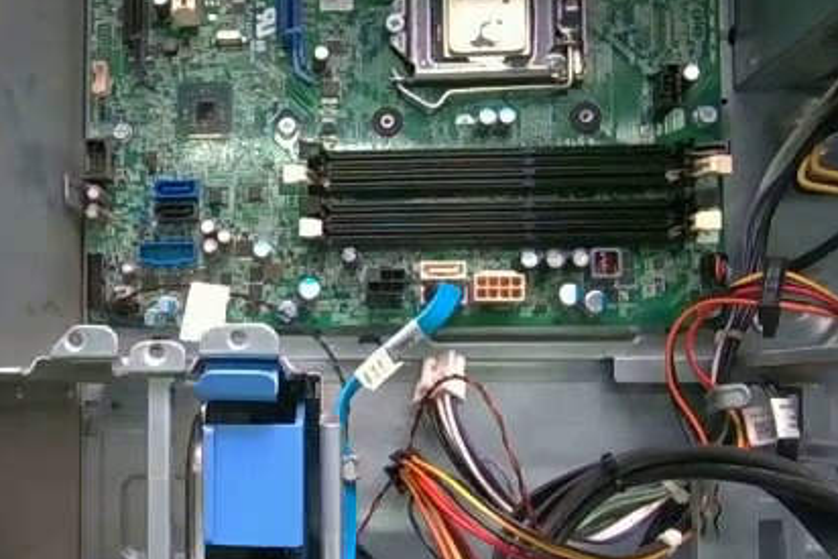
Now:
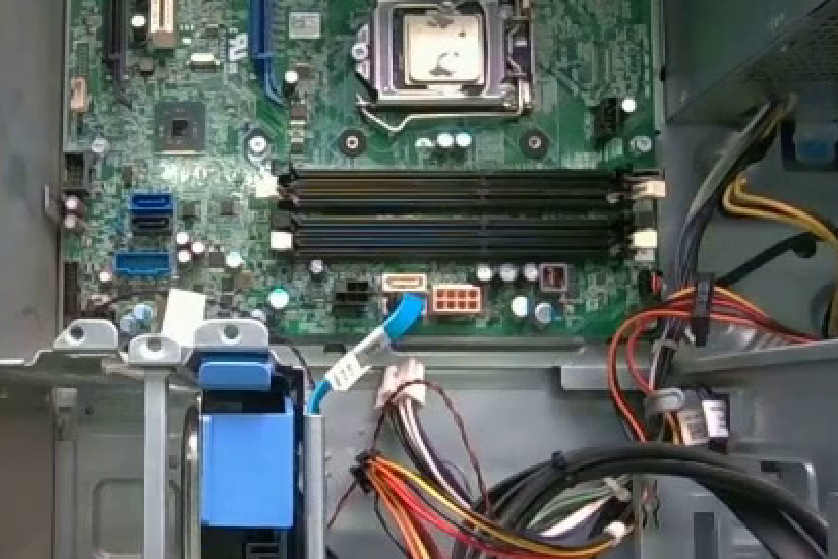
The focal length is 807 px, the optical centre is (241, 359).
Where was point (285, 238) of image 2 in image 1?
[315, 225]
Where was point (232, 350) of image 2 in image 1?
[239, 357]
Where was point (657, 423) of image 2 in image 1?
[720, 421]
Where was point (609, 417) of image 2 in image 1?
[666, 412]
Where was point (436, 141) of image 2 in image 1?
[478, 117]
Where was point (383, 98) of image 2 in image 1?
[420, 72]
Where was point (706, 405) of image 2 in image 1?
[775, 402]
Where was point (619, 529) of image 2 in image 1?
[674, 537]
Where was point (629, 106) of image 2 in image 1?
[692, 73]
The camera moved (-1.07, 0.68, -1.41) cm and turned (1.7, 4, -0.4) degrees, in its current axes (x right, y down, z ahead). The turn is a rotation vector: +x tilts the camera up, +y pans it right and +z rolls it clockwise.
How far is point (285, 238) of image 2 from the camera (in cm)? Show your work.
In image 1: (315, 225)
Lens distortion: small
Corrected for the turn = (315, 225) rotated by (-1.7, -4, 0.4) degrees = (259, 250)
Shift in x = 259 − 285 = -26 px
Pixels from centre = 259 − 241 = 18 px
Depth = (focal length × move right − pixels from centre × move ahead) / shift = (807 × (-1.07) − 18 × (-1.41)) / (-26) = (-863.49 − (-25.38)) / (-26) = -838.11 / (-26) = 32.2 cm
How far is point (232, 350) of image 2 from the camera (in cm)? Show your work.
In image 1: (239, 357)
Lens distortion: small
Corrected for the turn = (239, 357) rotated by (-1.7, -4, 0.4) degrees = (182, 381)
Shift in x = 182 − 232 = -50 px
Pixels from centre = 182 − 241 = -59 px
Depth = (focal length × move right − pixels from centre × move ahead) / shift = (807 × (-1.07) − (-59) × (-1.41)) / (-50) = (-863.49 − 83.19) / (-50) = -946.68 / (-50) = 18.9 cm
